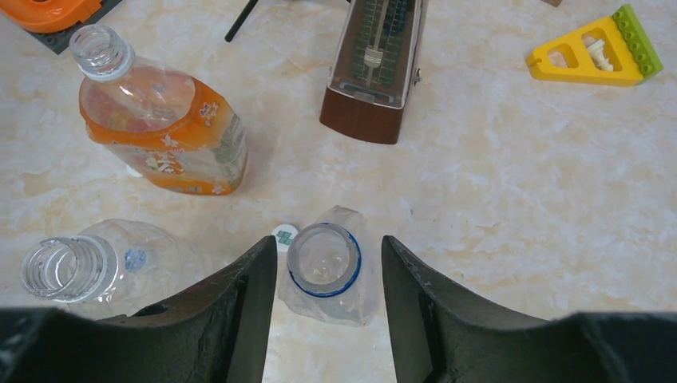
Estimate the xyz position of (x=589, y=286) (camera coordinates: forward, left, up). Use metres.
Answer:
(0.358, -0.263, -0.097)

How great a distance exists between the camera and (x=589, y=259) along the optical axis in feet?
1.199

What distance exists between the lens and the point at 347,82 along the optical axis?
33.2 cm

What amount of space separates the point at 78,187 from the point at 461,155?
16.66 inches

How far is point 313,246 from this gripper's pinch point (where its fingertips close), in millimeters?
8

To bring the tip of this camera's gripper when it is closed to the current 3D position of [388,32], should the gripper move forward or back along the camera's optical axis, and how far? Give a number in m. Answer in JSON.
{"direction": "forward", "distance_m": 0.124}

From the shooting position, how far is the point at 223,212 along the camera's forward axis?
1.199 feet

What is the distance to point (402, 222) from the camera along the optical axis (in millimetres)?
369

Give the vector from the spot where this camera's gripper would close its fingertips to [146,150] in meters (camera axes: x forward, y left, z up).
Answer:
(0.107, 0.140, 0.053)

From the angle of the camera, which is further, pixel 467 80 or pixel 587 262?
pixel 467 80

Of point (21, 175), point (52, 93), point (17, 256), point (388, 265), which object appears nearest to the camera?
point (388, 265)

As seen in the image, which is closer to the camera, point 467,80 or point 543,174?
point 543,174

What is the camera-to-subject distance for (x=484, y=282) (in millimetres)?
355

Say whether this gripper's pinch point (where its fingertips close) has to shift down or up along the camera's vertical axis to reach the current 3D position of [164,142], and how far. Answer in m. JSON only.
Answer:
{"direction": "up", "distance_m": 0.057}

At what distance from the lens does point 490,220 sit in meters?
0.373

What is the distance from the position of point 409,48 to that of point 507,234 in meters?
0.223

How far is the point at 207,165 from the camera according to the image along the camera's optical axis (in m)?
0.300

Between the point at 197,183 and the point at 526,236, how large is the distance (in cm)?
34.7

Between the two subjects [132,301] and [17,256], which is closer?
[132,301]

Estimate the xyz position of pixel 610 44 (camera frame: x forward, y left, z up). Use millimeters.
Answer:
(429, -342, 188)

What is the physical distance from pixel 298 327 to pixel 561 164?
344mm

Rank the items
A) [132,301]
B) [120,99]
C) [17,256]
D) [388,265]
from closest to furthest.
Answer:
1. [388,265]
2. [132,301]
3. [120,99]
4. [17,256]

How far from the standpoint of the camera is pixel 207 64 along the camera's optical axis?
16.37 inches

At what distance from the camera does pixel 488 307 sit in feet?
0.253

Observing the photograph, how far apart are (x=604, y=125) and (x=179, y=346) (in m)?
0.511

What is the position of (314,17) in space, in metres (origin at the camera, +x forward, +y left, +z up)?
(0.441, 0.031, 0.227)

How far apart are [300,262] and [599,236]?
0.376 m
